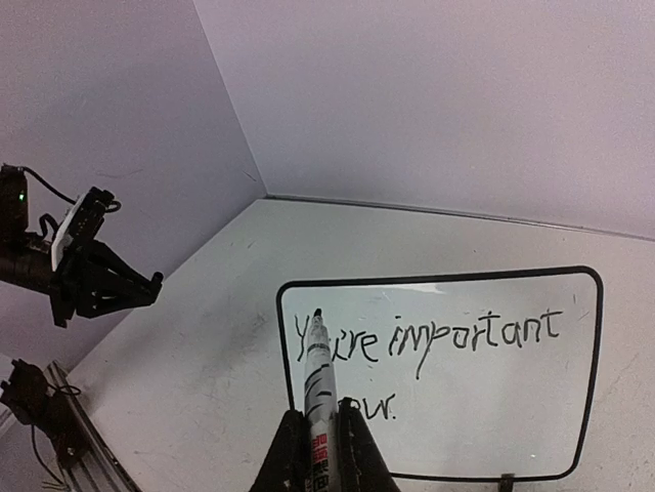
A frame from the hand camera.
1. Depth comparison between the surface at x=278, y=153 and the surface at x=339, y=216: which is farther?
surface at x=278, y=153
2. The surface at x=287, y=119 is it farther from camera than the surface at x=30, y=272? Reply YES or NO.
YES
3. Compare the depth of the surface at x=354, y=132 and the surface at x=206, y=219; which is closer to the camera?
surface at x=354, y=132
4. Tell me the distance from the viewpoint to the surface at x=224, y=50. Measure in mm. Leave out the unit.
798
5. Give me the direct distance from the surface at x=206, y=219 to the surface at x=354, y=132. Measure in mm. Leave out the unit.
456
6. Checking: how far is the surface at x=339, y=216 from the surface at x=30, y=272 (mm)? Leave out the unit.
632
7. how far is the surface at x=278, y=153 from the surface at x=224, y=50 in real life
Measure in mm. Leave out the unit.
321
